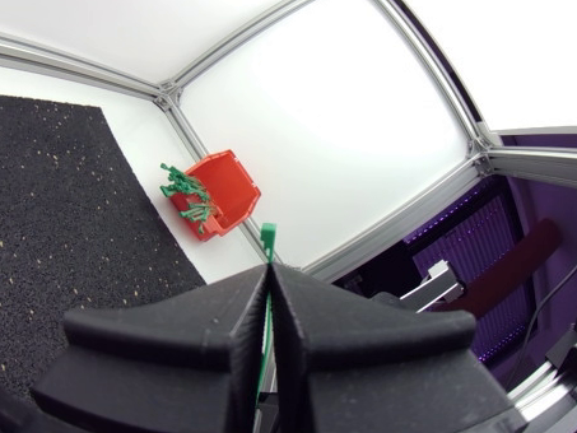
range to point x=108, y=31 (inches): 16.1
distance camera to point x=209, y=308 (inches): 2.2
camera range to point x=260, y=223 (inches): 34.3
